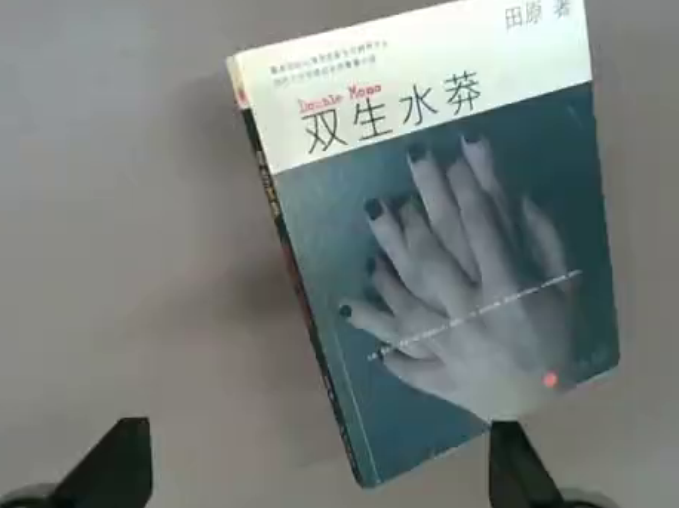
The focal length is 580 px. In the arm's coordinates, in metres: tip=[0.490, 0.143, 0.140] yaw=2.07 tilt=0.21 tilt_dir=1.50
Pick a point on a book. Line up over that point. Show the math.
Book: at (421, 138)
Spot straight below the gripper: (298, 302)
Offset right in the picture ~ 0.058 m
Offset up in the picture ~ 0.070 m
Picture right, in the arm's axes = (cos(yaw), sin(yaw)) = (cos(2.07), sin(2.07)) = (-0.479, 0.878)
Picture up, in the arm's axes = (-sin(yaw), cos(yaw)) = (-0.878, -0.479)
Move = offset right * picture right + offset up * picture up = 0.058 * (-0.479, 0.878) + 0.070 * (-0.878, -0.479) = (-0.089, 0.017) m
New position = tip + move = (0.490, 0.143) + (-0.089, 0.017) = (0.401, 0.160) m
Distance to move = sqrt((-0.089)**2 + 0.017**2) = 0.091 m
Lined up to begin with (within 0.02 m)? 0.091 >= 0.02, so no
